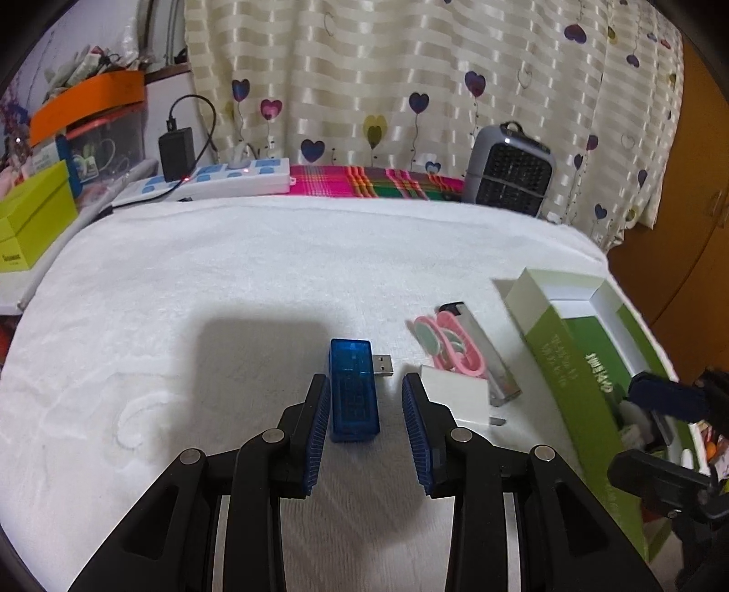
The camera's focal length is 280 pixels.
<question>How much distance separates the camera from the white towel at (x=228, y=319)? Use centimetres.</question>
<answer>The depth is 15.9 centimetres.</answer>
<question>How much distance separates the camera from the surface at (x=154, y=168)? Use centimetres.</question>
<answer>The depth is 47.2 centimetres.</answer>
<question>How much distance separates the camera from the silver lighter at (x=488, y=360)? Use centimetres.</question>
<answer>The depth is 16.2 centimetres.</answer>
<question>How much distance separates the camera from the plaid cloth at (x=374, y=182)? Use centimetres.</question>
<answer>The depth is 37.4 centimetres.</answer>
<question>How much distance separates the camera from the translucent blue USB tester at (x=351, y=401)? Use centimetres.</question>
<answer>The depth is 12.5 centimetres.</answer>
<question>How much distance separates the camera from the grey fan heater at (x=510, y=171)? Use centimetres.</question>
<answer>The depth is 28.4 centimetres.</answer>
